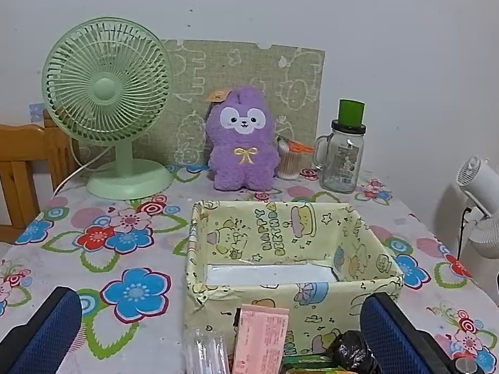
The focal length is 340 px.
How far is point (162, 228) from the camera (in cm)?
52.3
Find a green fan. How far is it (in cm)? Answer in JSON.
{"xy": [108, 103], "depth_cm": 48.8}
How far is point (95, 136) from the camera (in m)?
0.53
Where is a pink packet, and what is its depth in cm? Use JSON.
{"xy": [260, 347], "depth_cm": 25.4}
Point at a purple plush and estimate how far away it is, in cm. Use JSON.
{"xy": [242, 141], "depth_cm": 64.3}
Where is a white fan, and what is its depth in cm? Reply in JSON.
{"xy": [494, 200], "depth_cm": 65.2}
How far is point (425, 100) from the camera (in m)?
0.73
